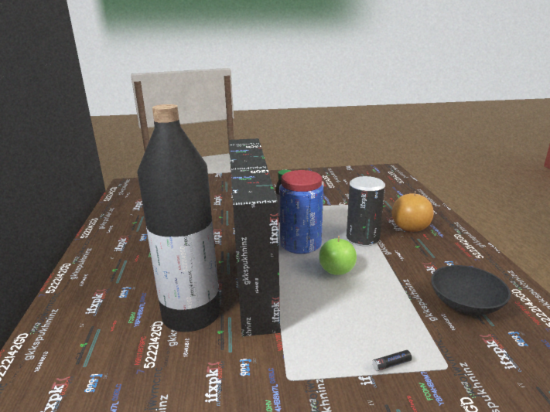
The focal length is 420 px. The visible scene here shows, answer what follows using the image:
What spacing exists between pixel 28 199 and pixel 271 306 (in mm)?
486

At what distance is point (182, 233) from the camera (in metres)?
0.54

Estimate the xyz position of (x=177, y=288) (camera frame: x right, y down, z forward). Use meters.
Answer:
(-0.132, 0.112, 0.572)

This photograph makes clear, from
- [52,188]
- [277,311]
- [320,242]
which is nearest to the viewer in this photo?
[277,311]

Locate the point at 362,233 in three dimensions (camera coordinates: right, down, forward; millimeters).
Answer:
(166, 53, 796)

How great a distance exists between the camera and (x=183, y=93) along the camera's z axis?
5.992 ft

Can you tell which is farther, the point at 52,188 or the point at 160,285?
the point at 52,188

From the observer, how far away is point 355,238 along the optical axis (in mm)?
807

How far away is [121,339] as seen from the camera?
591 millimetres

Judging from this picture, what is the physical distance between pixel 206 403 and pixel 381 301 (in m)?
0.31

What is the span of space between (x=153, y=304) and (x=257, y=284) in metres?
0.20

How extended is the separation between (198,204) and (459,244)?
0.54 meters

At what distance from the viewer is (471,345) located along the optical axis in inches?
22.32

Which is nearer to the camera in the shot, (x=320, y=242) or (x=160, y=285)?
(x=160, y=285)

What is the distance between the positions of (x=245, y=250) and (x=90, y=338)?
26.4 centimetres

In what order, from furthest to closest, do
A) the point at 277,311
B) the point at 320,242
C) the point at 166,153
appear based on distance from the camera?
the point at 320,242
the point at 277,311
the point at 166,153

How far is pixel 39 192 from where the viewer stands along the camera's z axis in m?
0.79

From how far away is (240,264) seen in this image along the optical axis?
54.2 cm

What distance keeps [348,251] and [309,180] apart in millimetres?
143

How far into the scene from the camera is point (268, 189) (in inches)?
21.46

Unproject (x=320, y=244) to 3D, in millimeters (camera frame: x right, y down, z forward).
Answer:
(87, 74, 801)

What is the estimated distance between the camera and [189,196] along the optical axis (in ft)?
1.72

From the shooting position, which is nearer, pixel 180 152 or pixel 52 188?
pixel 180 152
